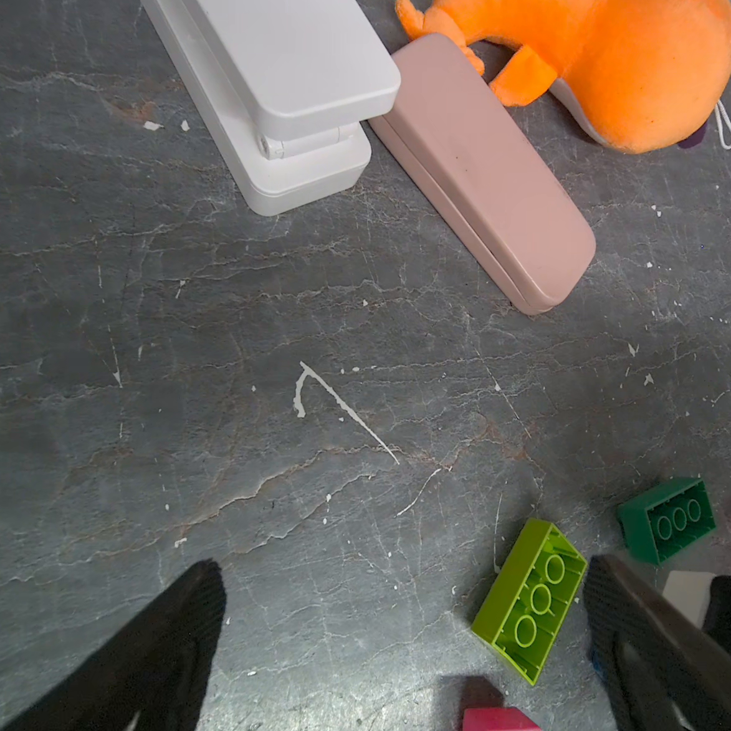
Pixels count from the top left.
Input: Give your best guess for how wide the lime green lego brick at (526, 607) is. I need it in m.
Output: 0.040
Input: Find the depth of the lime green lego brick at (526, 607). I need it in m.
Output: 0.211
